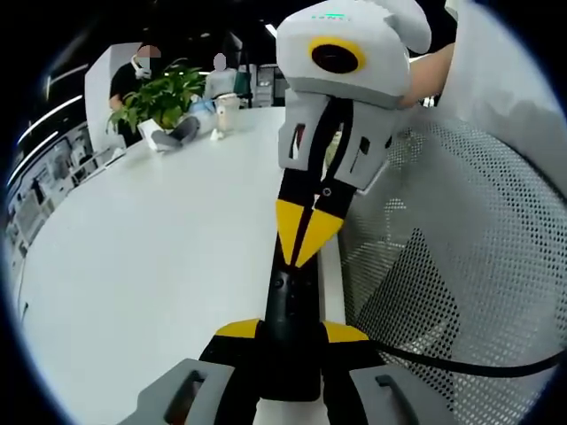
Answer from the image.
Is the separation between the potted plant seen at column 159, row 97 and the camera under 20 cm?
No
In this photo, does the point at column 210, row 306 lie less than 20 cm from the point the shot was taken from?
Yes
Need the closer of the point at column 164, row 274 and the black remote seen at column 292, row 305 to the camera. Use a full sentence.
In the comparison between the point at column 164, row 274 and the black remote seen at column 292, row 305, the closer to the camera is the black remote seen at column 292, row 305.
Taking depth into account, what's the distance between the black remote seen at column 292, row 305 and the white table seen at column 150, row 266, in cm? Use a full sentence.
The direct distance between the black remote seen at column 292, row 305 and the white table seen at column 150, row 266 works out to 16 cm.
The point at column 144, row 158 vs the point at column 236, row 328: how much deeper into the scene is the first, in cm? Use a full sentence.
Relative to the point at column 236, row 328, the point at column 144, row 158 is further back by 37 cm.
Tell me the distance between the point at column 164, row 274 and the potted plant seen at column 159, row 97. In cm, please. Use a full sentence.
The actual distance between the point at column 164, row 274 and the potted plant seen at column 159, row 97 is close to 58 cm.
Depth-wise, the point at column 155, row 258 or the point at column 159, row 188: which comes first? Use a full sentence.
Comparing how far the point at column 155, row 258 and the point at column 159, row 188 are from the camera, the nearer is the point at column 155, row 258.
